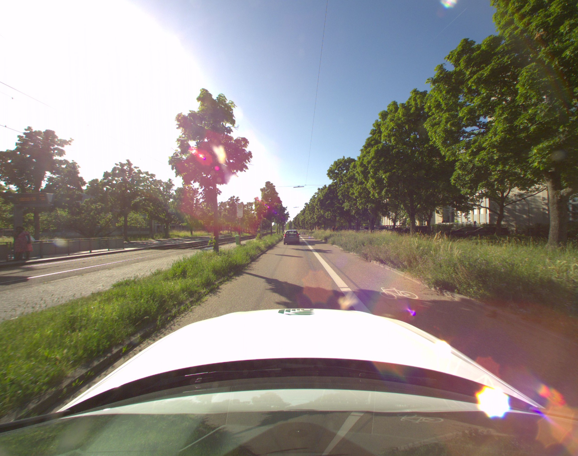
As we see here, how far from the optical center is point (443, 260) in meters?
5.11

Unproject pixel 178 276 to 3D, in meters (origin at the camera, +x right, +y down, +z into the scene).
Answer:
(-3.29, 1.41, 6.19)

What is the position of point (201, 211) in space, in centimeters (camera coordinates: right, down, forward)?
(-2495, -403, 5884)

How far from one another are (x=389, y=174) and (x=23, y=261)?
72.1 feet

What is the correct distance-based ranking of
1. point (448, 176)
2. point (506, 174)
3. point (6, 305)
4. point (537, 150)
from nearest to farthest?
point (6, 305) < point (537, 150) < point (506, 174) < point (448, 176)

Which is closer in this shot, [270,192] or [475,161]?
[475,161]

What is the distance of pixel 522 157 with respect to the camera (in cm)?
778

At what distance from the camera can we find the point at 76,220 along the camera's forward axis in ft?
102

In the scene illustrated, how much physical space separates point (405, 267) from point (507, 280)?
2.83 metres

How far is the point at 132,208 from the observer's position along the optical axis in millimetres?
32559

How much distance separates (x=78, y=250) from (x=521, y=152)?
23689mm

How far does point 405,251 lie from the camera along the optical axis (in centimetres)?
718

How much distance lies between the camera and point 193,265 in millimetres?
7072

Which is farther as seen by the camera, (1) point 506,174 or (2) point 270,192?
(2) point 270,192

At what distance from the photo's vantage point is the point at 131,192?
33667 mm

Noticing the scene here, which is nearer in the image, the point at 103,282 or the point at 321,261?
the point at 103,282

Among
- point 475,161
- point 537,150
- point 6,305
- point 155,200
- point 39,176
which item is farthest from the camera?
point 155,200

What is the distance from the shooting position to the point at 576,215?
88.5 ft

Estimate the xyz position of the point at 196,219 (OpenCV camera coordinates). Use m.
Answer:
(-25.86, -1.83, 57.86)

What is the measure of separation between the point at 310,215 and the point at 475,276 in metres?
64.3

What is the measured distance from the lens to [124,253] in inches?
581

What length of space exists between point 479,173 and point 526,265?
10.5 metres

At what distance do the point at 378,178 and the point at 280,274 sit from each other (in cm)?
1390
